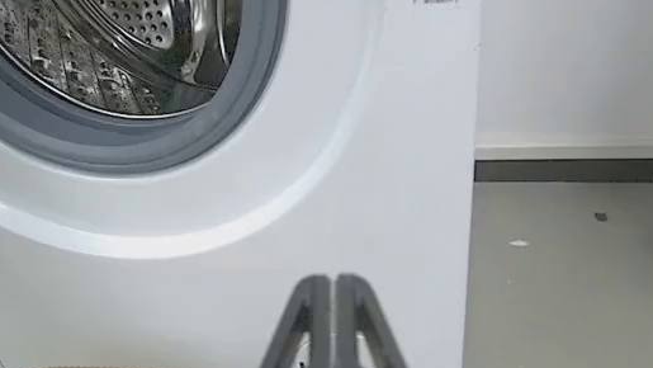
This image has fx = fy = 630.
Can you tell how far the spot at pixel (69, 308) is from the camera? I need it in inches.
Roughly 24.9 inches
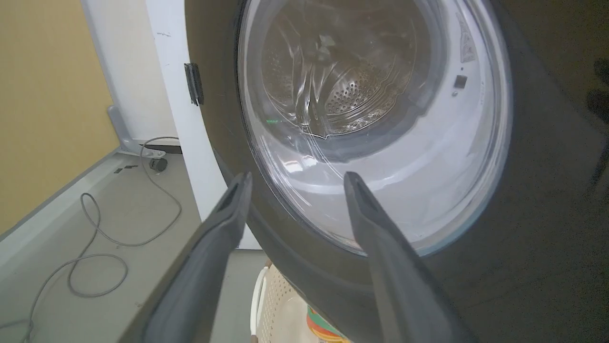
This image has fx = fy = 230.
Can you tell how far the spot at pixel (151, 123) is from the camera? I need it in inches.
Roughly 39.4 inches
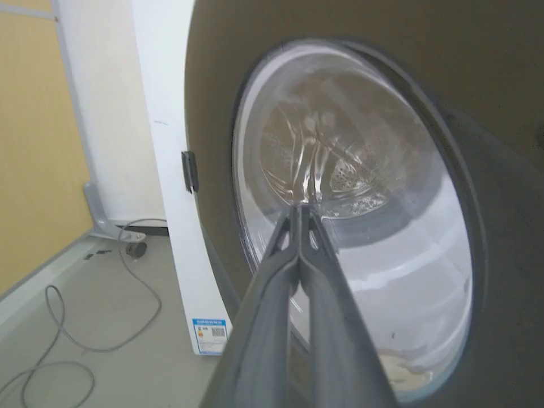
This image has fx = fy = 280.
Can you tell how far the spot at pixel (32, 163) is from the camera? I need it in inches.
Roughly 33.1 inches
